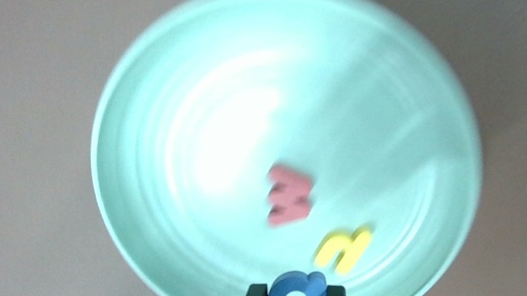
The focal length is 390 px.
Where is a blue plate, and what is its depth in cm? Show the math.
Position in the image: (258, 77)
Edges: (92, 149), (480, 154)
Apparent span = √((480 − 92)² + (154 − 149)²) = 388 px
True span ≈ 19.2 cm
Depth = focal length × true span / apparent span = 390 × 19.2 / 388 = 19.3 cm
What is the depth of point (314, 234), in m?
0.23
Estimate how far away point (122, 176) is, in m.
0.21
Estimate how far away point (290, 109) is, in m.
0.21
